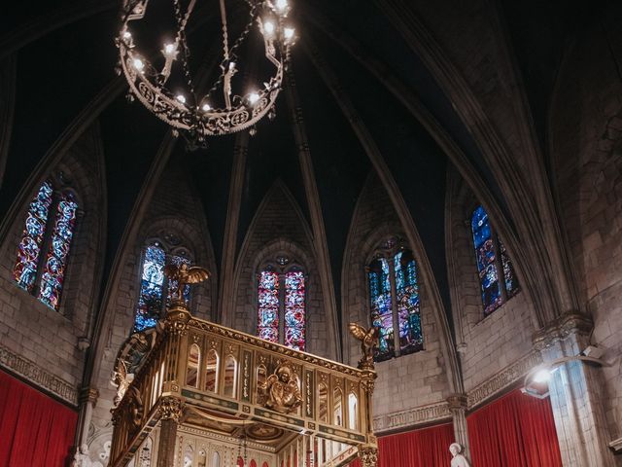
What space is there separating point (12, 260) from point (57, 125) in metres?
2.84

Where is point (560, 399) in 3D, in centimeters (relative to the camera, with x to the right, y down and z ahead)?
(389, 259, 1242)

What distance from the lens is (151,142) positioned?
17.8 metres

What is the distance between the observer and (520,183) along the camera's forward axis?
46.6ft

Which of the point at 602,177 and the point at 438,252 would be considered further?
the point at 438,252

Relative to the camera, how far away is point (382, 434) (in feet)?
50.3

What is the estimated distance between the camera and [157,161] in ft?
57.1

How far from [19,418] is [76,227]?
15.4 feet

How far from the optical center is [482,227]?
16.5 m

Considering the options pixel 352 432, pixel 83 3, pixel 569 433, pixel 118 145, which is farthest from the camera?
pixel 118 145

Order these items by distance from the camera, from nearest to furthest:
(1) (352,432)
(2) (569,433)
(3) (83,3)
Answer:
1. (1) (352,432)
2. (2) (569,433)
3. (3) (83,3)

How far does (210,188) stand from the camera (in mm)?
18688

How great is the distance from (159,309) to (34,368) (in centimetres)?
339

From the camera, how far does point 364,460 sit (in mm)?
9523

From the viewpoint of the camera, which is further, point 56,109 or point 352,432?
point 56,109

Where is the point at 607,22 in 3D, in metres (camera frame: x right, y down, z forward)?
(5.26, -3.73, 14.09)

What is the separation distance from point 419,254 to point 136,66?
8.65 meters

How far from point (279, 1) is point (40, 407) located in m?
8.37

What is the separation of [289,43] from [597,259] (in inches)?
255

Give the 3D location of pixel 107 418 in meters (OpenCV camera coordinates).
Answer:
(-3.84, 3.49, 15.00)

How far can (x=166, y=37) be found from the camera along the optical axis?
54.9ft

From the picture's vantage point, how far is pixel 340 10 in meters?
16.3
